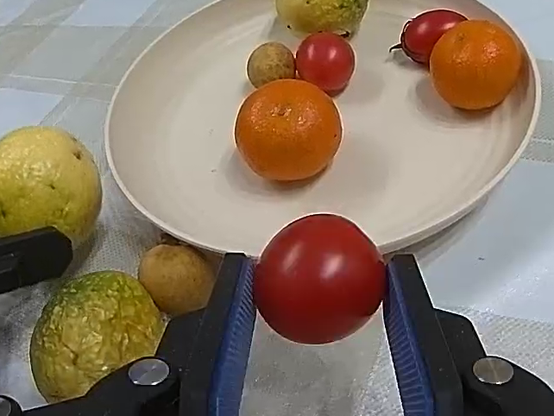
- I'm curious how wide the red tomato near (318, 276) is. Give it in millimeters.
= 29
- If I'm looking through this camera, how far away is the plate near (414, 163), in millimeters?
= 221
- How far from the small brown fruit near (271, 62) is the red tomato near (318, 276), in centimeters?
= 16
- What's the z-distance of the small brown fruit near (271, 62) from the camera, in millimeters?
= 250
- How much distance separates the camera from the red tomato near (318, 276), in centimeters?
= 11
